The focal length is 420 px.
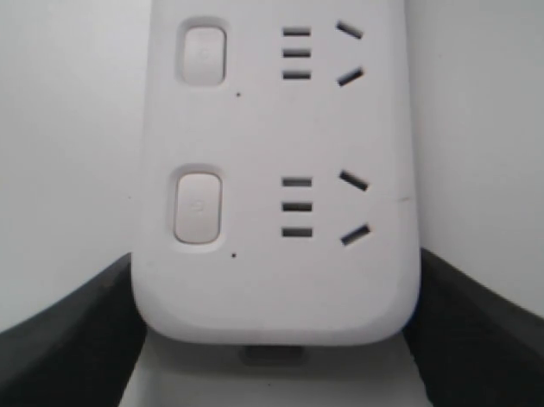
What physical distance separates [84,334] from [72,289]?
55mm

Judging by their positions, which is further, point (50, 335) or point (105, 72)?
point (105, 72)

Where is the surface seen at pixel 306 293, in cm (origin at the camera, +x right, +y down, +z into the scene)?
(0.8, 2.1, 10.1)

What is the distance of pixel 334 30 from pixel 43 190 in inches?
4.10

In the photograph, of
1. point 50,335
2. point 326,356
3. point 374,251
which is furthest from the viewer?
point 326,356

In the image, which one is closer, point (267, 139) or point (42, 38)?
point (267, 139)

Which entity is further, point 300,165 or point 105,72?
point 105,72

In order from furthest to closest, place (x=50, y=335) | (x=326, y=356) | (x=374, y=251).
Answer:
(x=326, y=356), (x=374, y=251), (x=50, y=335)

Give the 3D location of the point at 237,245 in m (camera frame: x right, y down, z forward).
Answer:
(-0.008, 0.010, 0.104)

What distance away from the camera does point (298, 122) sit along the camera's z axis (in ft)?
0.36

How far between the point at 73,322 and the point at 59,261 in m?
0.06

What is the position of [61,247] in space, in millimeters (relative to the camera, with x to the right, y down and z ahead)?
(-67, 14, 136)

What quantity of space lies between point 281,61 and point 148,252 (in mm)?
61

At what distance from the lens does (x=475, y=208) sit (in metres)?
0.14

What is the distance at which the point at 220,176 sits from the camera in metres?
0.11

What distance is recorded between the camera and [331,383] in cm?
12.8

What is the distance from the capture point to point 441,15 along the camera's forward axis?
5.98 inches

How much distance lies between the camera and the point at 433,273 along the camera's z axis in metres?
0.10

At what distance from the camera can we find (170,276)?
10.3 centimetres

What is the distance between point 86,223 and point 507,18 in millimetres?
162

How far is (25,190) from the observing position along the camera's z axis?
5.48 inches

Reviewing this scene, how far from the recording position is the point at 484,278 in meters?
0.14

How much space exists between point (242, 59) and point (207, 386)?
0.308ft
